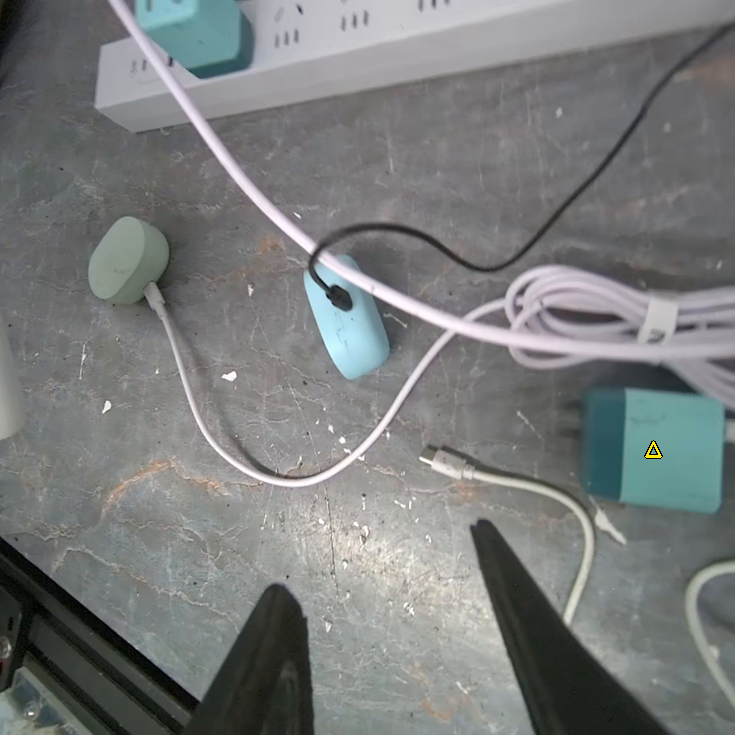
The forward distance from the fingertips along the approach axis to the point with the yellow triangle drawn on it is 0.073 m.
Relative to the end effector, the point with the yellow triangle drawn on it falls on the right.
